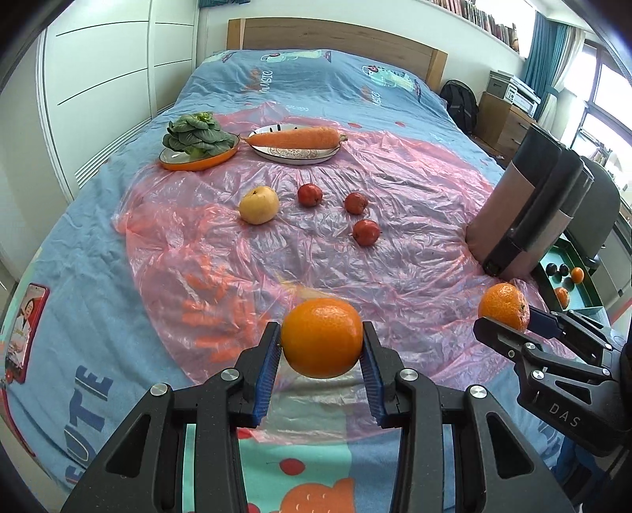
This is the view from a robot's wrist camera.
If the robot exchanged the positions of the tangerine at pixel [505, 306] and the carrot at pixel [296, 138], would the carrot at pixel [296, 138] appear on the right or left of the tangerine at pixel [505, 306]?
right

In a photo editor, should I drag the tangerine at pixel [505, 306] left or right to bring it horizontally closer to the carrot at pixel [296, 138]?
left

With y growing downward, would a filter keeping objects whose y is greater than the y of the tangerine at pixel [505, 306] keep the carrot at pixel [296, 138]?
no

